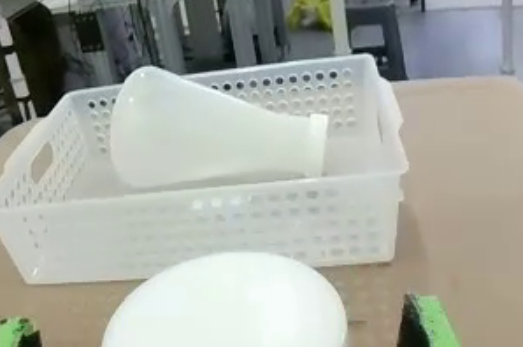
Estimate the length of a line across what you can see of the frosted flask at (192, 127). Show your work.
Actual span: about 16.7 cm
Edge pixels: (111, 127), (327, 127)
Apparent span = 327 - 111 = 216 px
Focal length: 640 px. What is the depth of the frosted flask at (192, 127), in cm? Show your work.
Depth = focal length * actual span / apparent span = 640 * 16.7 / 216 = 49.5 cm
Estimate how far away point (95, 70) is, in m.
2.294
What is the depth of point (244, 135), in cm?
49.3
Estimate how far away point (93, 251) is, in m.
0.422
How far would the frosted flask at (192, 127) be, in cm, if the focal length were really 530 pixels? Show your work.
Depth = focal length * actual span / apparent span = 530 * 16.7 / 216 = 41.0 cm
